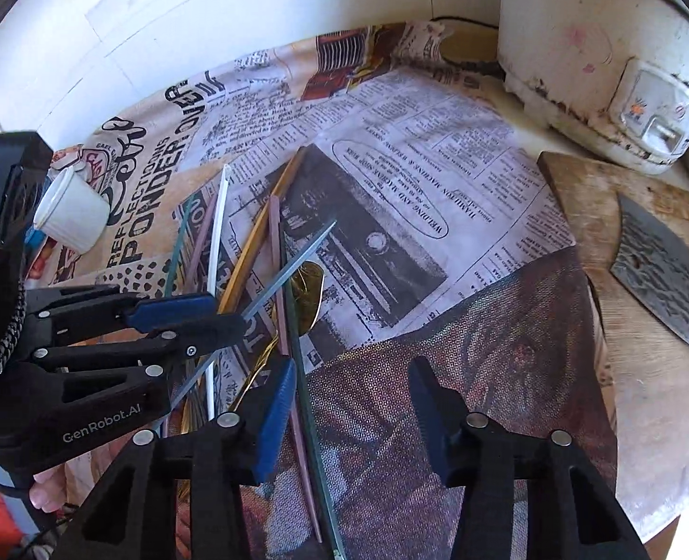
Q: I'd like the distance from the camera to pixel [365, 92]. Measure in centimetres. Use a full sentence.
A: The estimated depth of pixel [365, 92] from the camera is 27.5 cm.
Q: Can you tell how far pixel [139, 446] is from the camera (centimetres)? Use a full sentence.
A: The distance from the camera to pixel [139, 446] is 5.8 cm.
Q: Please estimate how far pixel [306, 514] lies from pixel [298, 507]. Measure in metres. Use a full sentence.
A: Pixel [298, 507] lies at a distance from pixel [306, 514] of about 0.007 m.
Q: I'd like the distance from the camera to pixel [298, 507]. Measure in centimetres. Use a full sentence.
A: The distance between the lens and pixel [298, 507] is 13.5 cm.
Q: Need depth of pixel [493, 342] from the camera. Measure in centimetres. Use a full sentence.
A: The camera sees pixel [493, 342] at a depth of 15.3 cm.
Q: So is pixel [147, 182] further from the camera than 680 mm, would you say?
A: No
